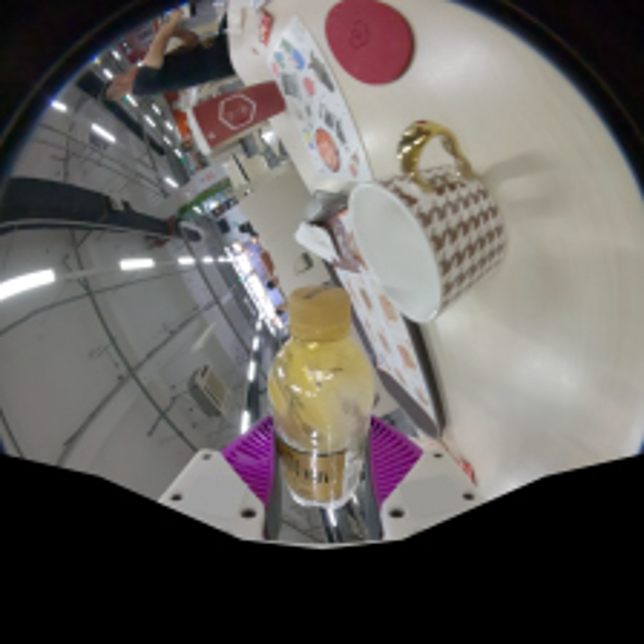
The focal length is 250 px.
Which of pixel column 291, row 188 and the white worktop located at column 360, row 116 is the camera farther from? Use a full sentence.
Comparing the white worktop located at column 360, row 116 and pixel column 291, row 188, the more distant object is pixel column 291, row 188.
